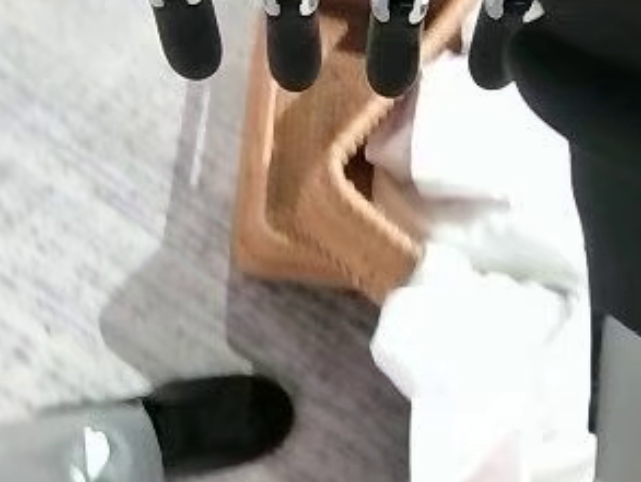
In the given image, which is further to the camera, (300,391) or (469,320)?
(300,391)

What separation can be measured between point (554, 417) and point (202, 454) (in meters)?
0.282

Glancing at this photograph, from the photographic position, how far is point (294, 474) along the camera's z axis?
53.5 cm

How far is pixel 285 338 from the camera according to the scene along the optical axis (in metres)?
0.557

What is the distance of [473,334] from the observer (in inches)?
12.13

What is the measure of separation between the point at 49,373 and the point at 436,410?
0.325 metres

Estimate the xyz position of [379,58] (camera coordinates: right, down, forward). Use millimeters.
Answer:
(15, -45, 166)

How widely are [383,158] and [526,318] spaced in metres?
0.147

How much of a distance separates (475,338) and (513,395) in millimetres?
29

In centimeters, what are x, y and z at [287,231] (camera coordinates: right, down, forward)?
(-2.1, -0.7, 44.5)

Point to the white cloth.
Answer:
(491, 382)

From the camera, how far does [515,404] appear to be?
29.8 cm

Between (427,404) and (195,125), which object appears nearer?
(427,404)

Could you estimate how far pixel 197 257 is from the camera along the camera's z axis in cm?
55.5

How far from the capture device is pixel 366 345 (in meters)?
0.572

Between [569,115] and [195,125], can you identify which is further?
[195,125]

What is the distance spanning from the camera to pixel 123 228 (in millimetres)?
546

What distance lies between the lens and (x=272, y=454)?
0.535 meters
